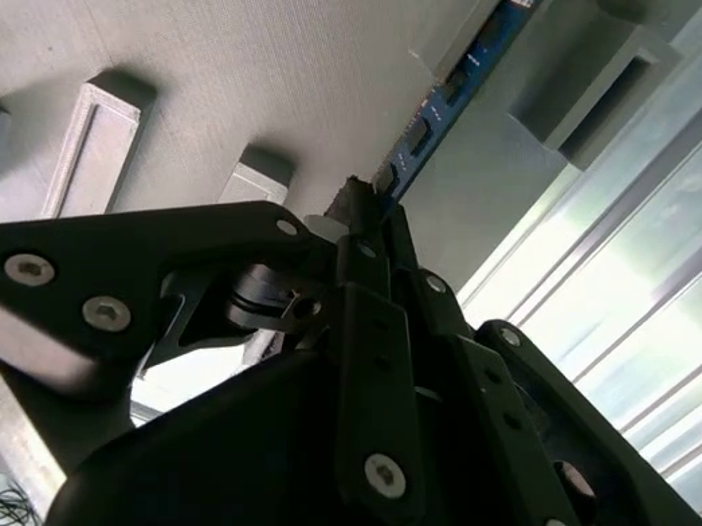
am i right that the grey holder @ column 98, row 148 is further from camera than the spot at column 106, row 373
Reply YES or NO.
YES.
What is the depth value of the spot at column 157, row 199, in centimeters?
About 17.1 cm.
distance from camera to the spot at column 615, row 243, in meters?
About 0.190 m.
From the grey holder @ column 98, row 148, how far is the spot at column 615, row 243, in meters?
About 0.173 m.
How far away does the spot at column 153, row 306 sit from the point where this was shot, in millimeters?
About 78 mm.
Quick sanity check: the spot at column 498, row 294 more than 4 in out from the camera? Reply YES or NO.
YES.
